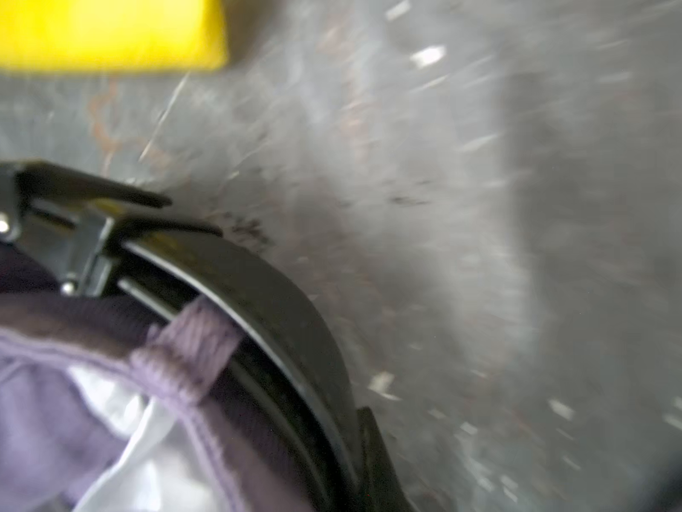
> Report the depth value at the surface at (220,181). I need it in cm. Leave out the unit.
10
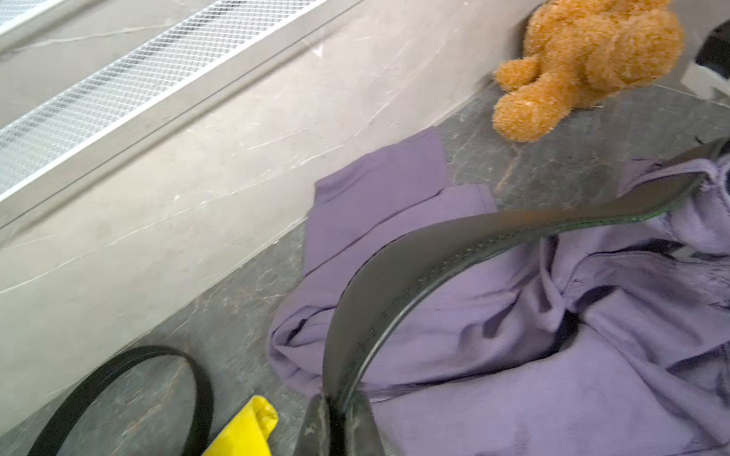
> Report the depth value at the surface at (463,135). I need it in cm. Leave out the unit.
58
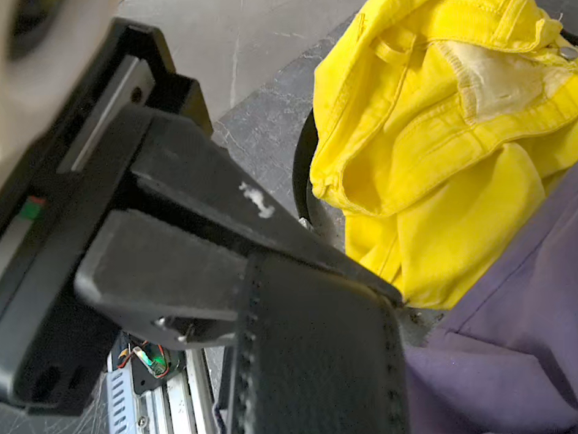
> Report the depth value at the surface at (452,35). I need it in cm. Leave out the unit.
37
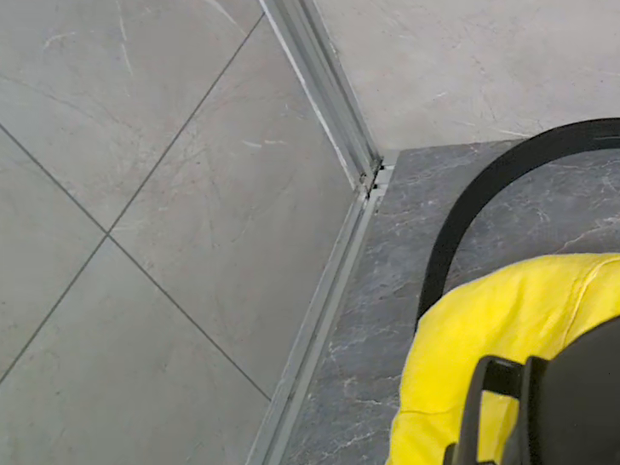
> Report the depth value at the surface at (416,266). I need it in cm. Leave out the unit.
53
